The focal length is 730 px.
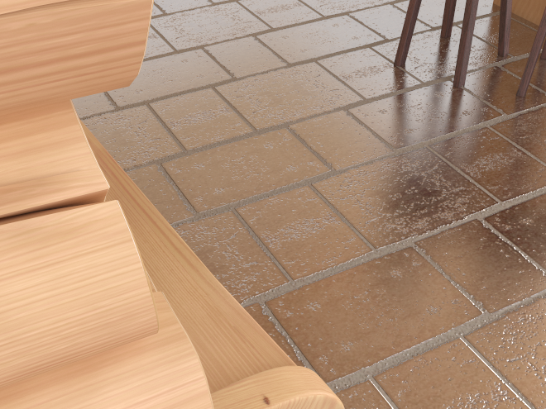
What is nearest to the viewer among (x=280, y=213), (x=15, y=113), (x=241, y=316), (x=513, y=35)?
(x=15, y=113)

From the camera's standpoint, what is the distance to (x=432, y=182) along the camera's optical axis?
8.56 ft

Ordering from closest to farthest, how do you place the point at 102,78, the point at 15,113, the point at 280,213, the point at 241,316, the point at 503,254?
the point at 102,78
the point at 15,113
the point at 241,316
the point at 503,254
the point at 280,213

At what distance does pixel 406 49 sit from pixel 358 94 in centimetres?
37

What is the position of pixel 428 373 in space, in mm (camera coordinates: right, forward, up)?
(408, 1926, -442)

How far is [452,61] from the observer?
3.36 meters

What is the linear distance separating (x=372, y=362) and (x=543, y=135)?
137 centimetres

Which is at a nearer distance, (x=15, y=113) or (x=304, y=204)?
(x=15, y=113)

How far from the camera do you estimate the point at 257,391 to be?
1.55 metres

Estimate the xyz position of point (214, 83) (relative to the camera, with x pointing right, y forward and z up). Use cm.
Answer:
(-26, 321, 53)

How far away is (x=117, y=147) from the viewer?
280 centimetres

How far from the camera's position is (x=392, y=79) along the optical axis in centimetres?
322

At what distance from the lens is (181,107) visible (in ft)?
9.98

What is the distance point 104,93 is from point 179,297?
1526 mm

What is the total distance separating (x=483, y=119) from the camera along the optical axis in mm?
2953

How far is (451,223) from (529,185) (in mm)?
378

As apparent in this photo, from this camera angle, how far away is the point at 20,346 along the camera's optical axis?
695 millimetres

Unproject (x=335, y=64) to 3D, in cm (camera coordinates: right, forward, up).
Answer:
(28, 335, 64)

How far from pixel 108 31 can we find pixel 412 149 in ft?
7.57

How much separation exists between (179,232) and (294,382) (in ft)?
3.00

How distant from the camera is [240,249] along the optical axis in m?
2.32

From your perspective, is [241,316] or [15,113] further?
[241,316]

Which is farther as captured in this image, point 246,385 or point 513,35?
point 513,35
